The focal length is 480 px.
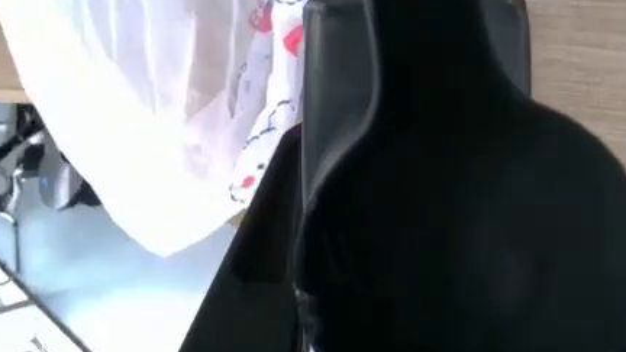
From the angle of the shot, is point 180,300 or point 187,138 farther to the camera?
point 180,300

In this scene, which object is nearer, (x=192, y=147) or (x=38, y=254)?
(x=192, y=147)

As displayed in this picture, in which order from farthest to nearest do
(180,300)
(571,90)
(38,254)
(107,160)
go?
(38,254), (180,300), (107,160), (571,90)

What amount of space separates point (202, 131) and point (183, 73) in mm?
64

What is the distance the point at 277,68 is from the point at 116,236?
1.972m

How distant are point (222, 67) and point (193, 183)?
0.120m

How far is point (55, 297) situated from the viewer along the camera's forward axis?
252.4 cm

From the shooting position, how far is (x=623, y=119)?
0.879 ft

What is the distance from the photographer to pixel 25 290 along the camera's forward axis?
2.799 metres

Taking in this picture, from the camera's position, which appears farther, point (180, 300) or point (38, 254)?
point (38, 254)

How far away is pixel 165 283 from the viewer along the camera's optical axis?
1881mm

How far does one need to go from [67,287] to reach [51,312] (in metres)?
0.255

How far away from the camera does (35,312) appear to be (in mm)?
2720

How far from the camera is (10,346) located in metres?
2.629

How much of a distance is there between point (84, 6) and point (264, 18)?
152 millimetres

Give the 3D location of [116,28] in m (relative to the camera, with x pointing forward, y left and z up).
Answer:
(0.448, 0.180, 0.137)

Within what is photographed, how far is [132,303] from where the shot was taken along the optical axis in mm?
2044

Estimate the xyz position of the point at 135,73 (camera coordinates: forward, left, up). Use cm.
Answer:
(46.6, 16.9, 9.9)

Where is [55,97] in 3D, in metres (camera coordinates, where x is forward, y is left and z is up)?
(0.372, 0.194, 0.060)

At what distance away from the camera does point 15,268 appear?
9.415 ft

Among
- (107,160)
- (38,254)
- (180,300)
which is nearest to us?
(107,160)

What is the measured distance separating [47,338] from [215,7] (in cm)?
265.3

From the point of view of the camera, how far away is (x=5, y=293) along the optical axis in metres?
2.870
